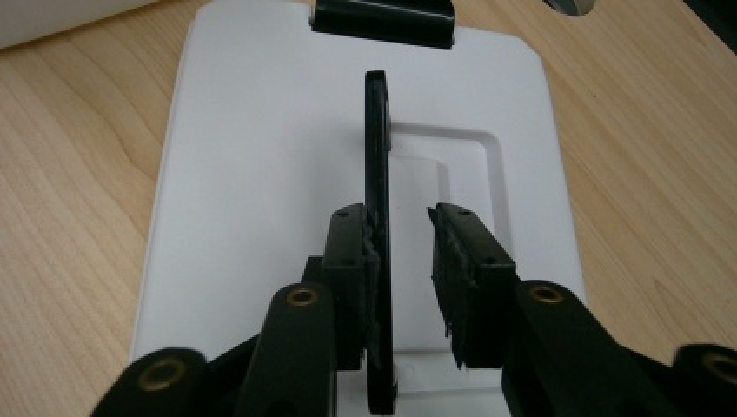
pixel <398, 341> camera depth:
144 millimeters.
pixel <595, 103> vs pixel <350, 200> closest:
Pixel <350, 200>.
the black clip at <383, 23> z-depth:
179 millimeters.
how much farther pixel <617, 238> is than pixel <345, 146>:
48 millimeters.
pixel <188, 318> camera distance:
132 millimeters.
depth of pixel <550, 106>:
195 millimeters.
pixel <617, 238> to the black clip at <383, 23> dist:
173 millimeters.
